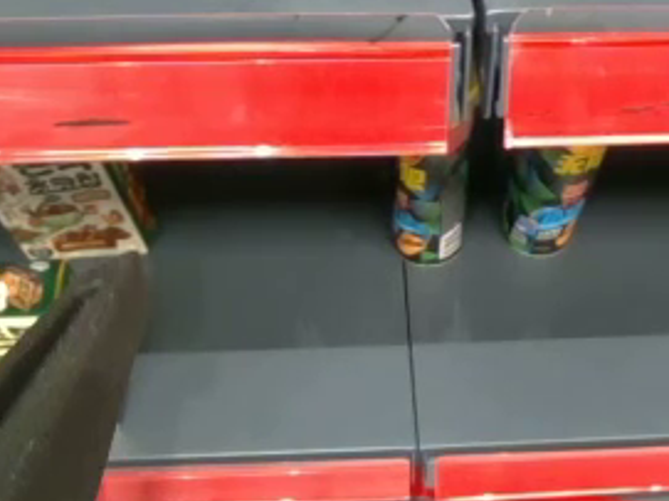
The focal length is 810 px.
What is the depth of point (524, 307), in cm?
65.7
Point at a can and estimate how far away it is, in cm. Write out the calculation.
Location: (549, 171)
Edges: (506, 192), (584, 204)
Span in the image = √((584 - 506)² + (204 - 192)²) = 79 px
Physical span ≈ 6.3 cm
Depth = focal length × physical span / span in the image = 810 × 6.3 / 79 = 64.6 cm
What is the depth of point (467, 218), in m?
0.700
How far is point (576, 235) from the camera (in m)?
0.695
